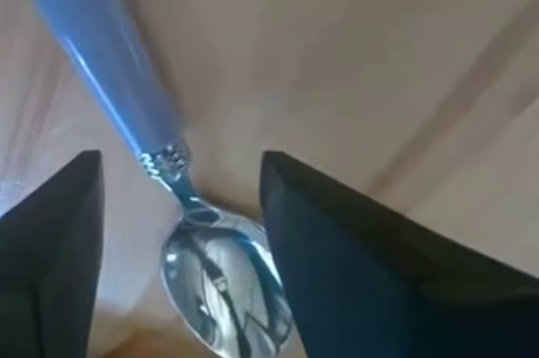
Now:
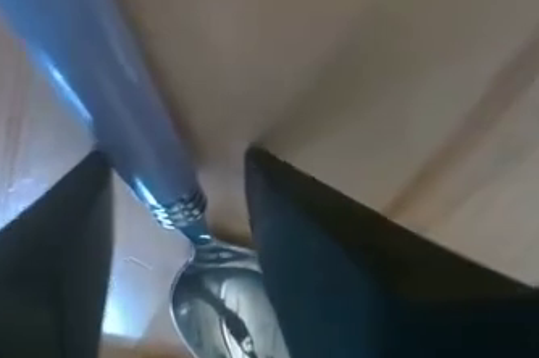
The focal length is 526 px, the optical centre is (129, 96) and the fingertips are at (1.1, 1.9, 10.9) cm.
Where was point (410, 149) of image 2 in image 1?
[391, 128]
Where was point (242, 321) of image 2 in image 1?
[225, 278]
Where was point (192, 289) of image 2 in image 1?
[181, 245]
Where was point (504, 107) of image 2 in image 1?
[473, 95]
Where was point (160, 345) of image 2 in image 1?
[149, 317]
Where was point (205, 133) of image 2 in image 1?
[193, 97]
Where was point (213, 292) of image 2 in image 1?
[200, 249]
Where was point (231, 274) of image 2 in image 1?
[218, 235]
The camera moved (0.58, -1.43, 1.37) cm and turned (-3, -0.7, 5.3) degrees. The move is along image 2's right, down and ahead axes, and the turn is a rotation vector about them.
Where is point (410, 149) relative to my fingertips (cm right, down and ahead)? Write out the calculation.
In image 1: (391, 128)
Lens distortion: small
Corrected for the turn = (391, 128) rotated by (3, 0.7, -5.3) degrees = (399, 76)
Shift in y = 76 - 149 = -73 px
Pixels from centre = 76 - 96 = -20 px
Depth = (focal length * move down - pixels from centre * move ahead) / shift = (526 * (-1.43) - (-20) * 1.37) / (-73) = (-752.18 - (-27.4)) / (-73) = -724.78 / (-73) = 9.9 cm
Right of the camera = (x - centre x) * depth / focal length = (410 - 129) * 9.9 / 526 = 5.3 cm
Down from the camera = (y - centre y) * depth / focal length = (149 - 96) * 9.9 / 526 = 1.0 cm
From the fingertips = (right, down, depth) - fingertips = (5.3, 1.0, 9.9) - (1.1, 1.9, 10.9) = (4.2, -0.9, -1.0) cm
Between the fingers? maybe
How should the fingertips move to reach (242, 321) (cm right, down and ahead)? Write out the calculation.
In image 1: (225, 278)
Lens distortion: small
Corrected for the turn = (225, 278) rotated by (3, 0.7, -5.3) degrees = (245, 238)
Shift in y = 238 - 321 = -83 px
Pixels from centre = 238 - 96 = 142 px
Depth = (focal length * move down - pixels from centre * move ahead) / shift = (526 * (-1.43) - 142 * 1.37) / (-83) = (-752.18 - 194.54) / (-83) = -946.72 / (-83) = 11.4 cm
Right of the camera = (x - centre x) * depth / focal length = (242 - 129) * 11.4 / 526 = 2.4 cm
Down from the camera = (y - centre y) * depth / focal length = (321 - 96) * 11.4 / 526 = 4.9 cm
From the fingertips = (right, down, depth) - fingertips = (2.4, 4.9, 11.4) - (1.1, 1.9, 10.9) = (1.3, 3.0, 0.5) cm
Between the fingers? no
